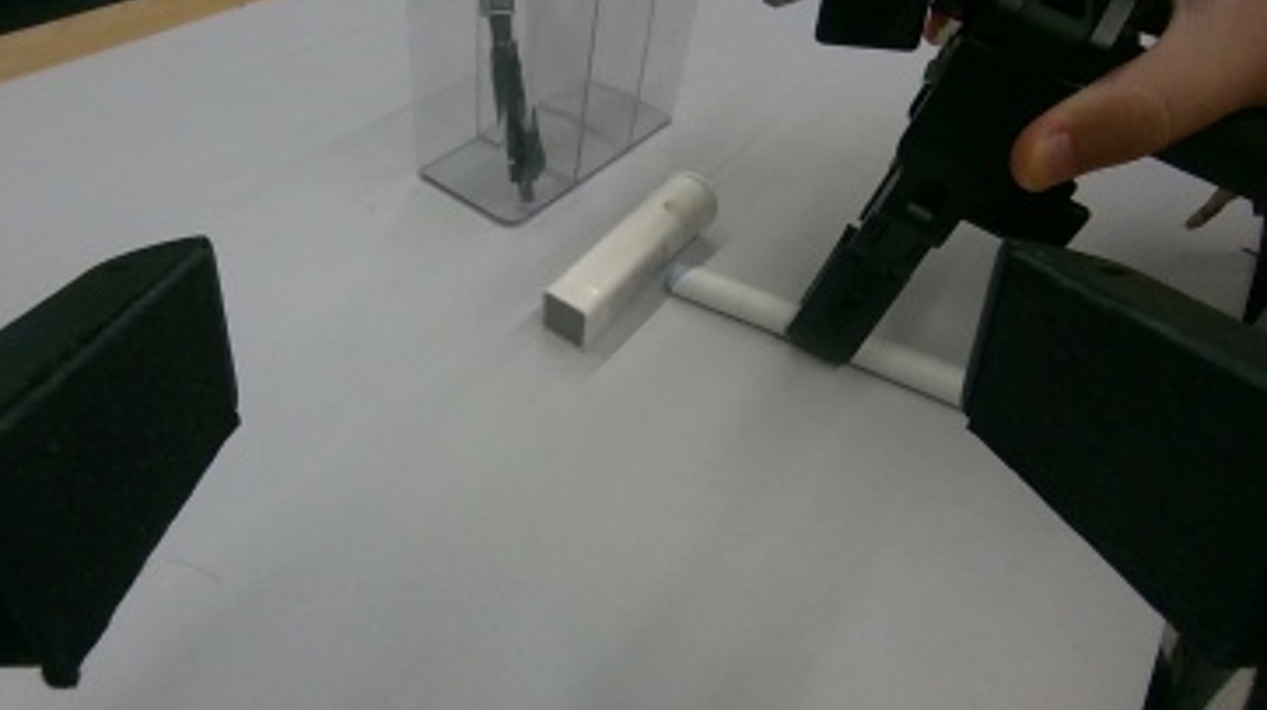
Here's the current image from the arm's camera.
[request] Can I get the width of the white tube seen at (596, 288)? Measure in cm. Just the number.
[reply] 2.2
